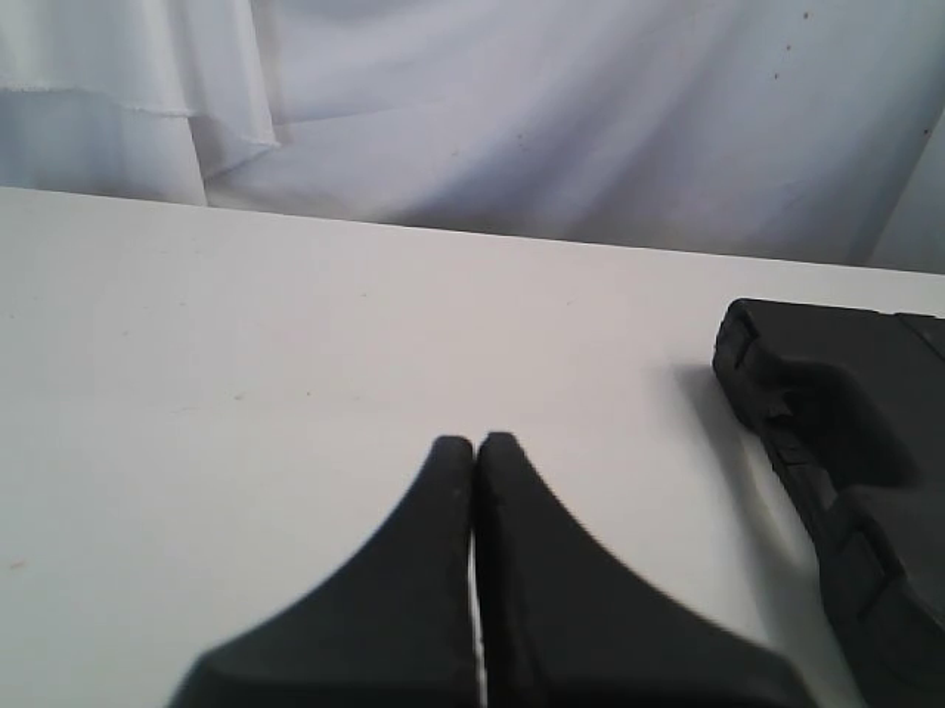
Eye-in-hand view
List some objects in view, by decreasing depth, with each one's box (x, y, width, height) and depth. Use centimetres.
- white curtain: [0, 0, 945, 271], 84.2 cm
- black plastic box: [713, 299, 232, 409], 39.6 cm

